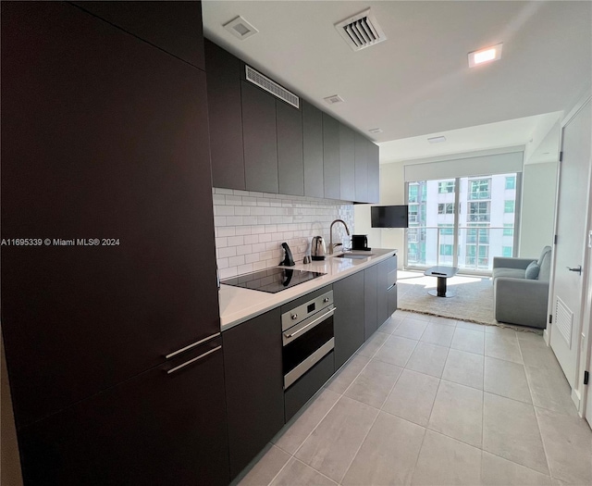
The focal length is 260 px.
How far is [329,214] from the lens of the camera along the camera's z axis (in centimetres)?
341

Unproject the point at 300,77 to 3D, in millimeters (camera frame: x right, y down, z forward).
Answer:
(30, -1213, 1894)

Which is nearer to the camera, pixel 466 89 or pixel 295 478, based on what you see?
pixel 295 478

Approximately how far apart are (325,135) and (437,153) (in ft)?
13.9

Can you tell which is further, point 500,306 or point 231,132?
point 500,306

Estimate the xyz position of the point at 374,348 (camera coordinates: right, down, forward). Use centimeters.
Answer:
(84, 113, 277)

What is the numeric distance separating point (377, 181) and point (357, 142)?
0.92 meters

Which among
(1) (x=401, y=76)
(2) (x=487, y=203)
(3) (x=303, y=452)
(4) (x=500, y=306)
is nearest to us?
(3) (x=303, y=452)

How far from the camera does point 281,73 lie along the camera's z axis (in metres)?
1.84

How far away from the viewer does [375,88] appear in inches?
80.7

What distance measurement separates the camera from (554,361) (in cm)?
240

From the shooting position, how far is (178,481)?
1054 mm

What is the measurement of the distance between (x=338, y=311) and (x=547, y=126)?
3643 mm

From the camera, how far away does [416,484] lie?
135cm

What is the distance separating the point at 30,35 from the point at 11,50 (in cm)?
7

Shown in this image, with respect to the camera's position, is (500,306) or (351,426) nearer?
(351,426)

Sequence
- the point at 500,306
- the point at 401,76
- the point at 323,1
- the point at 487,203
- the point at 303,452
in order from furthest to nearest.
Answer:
the point at 487,203 > the point at 500,306 > the point at 401,76 > the point at 303,452 > the point at 323,1

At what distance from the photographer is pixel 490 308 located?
3736 millimetres

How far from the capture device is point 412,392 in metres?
2.06

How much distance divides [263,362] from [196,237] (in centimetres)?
79

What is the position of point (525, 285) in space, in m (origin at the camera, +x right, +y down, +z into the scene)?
(2.68, 0.50, 3.01)

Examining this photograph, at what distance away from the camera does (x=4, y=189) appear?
64 centimetres

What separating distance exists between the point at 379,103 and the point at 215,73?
149 centimetres
